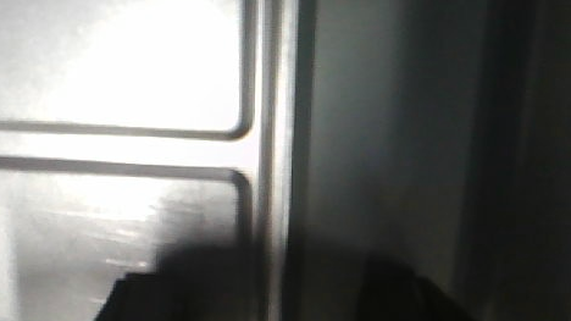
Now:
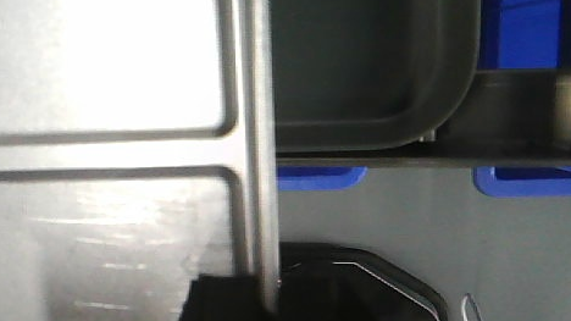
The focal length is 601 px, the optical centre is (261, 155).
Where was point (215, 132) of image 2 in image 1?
[229, 135]
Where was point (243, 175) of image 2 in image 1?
[254, 180]
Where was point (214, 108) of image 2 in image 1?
[231, 111]
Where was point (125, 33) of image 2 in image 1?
[141, 29]
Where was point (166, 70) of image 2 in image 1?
[183, 69]
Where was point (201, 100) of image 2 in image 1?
[218, 102]
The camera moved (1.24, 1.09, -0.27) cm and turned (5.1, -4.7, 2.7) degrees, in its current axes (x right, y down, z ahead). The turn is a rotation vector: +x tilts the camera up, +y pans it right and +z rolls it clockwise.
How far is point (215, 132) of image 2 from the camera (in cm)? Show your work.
In image 1: (229, 135)
Lens distortion: small
Corrected for the turn = (229, 135) rotated by (-5.1, 4.7, -2.7) degrees = (279, 189)
Parallax in x = 279 − 215 = 64 px
Pixels from centre = 279 − 261 = 18 px
Depth = (focal length × move right − pixels from centre × move ahead) / parallax = (601 × 1.24 − 18 × (-0.27)) / 64 = (745.24 − (-4.86)) / 64 = 750.1 / 64 = 11.7 cm
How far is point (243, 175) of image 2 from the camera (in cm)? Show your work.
In image 1: (254, 180)
Lens distortion: small
Corrected for the turn = (254, 180) rotated by (-5.1, 4.7, -2.7) degrees = (306, 233)
Parallax in x = 306 − 243 = 63 px
Pixels from centre = 306 − 261 = 45 px
Depth = (focal length × move right − pixels from centre × move ahead) / parallax = (601 × 1.24 − 45 × (-0.27)) / 63 = (745.24 − (-12.15)) / 63 = 757.39 / 63 = 12.0 cm
